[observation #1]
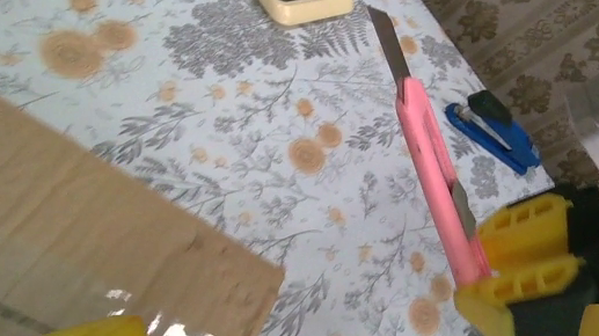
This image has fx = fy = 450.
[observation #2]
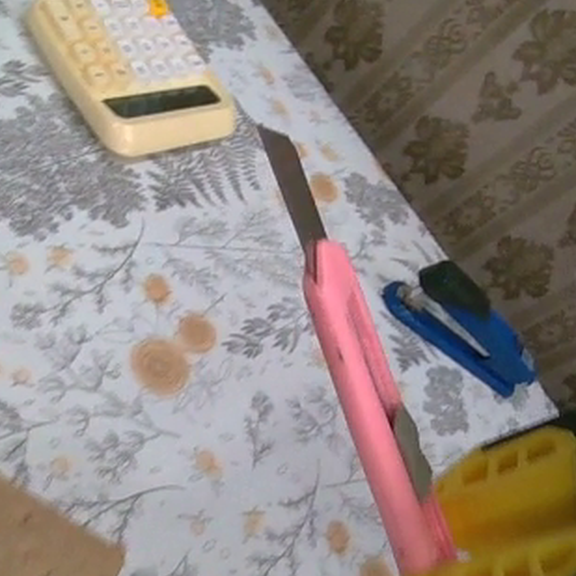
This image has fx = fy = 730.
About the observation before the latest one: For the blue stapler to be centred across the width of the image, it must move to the left.
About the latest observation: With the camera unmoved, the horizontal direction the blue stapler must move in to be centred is left.
